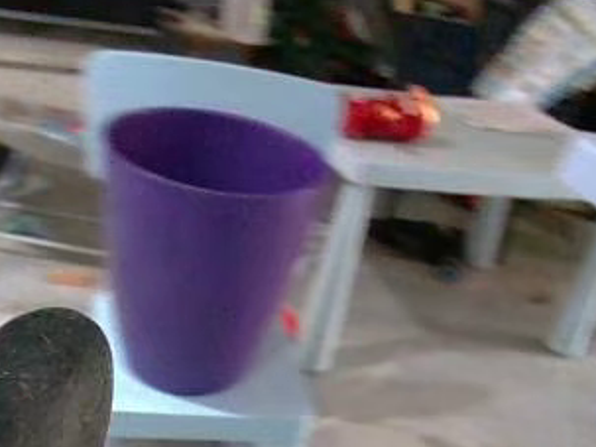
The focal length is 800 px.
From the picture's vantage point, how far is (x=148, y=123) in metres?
1.02

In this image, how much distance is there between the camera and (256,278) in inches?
35.90

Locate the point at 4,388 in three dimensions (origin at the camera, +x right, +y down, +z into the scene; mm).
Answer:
(-28, 16, 75)

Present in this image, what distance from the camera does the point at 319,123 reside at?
1.18m

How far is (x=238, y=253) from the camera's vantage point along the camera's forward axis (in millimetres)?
884

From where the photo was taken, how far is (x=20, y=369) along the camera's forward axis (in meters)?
0.08

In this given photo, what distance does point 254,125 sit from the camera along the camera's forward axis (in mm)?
1072

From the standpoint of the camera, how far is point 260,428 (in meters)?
1.00

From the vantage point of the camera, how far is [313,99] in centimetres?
116.4

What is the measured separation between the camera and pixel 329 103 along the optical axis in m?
1.17
